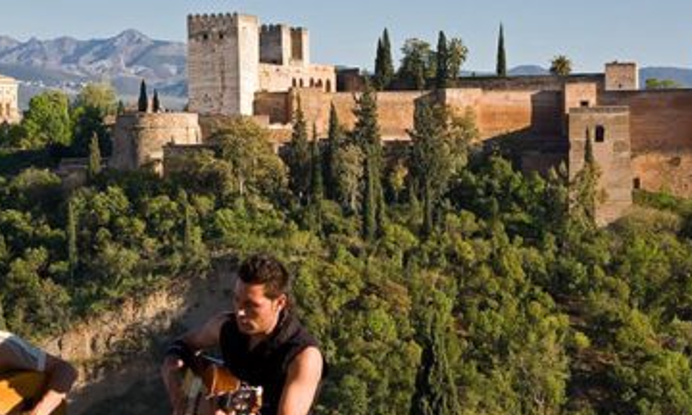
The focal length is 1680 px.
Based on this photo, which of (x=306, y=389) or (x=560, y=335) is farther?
(x=560, y=335)

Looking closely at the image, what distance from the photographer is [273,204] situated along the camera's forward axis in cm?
4067

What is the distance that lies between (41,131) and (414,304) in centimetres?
2307

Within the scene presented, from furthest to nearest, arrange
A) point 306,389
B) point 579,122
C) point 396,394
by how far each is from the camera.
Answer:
point 579,122, point 396,394, point 306,389

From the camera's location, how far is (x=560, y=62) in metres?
54.8

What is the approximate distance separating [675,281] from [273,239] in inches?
367

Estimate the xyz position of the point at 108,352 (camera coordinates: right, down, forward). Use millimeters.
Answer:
(-5343, 3271, 37486)

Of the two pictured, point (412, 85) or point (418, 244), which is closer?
point (418, 244)

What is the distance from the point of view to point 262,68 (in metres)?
50.8

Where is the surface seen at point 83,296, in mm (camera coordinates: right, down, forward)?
(-6052, 2063, 38395)

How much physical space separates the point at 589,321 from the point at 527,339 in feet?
7.96

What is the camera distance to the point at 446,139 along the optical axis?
42.2 meters

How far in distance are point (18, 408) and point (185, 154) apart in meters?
36.1

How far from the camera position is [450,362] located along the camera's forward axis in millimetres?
34943

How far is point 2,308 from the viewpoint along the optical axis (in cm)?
3783

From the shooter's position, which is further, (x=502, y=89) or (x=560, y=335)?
(x=502, y=89)

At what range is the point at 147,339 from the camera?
3755 cm

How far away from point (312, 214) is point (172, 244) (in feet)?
11.2

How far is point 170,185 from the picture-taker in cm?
4150

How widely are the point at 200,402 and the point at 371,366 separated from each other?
2916cm

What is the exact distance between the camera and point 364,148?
40.9m

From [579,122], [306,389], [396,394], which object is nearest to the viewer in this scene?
[306,389]

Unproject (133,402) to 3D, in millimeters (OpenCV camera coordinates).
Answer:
(-4606, 4238, 36145)
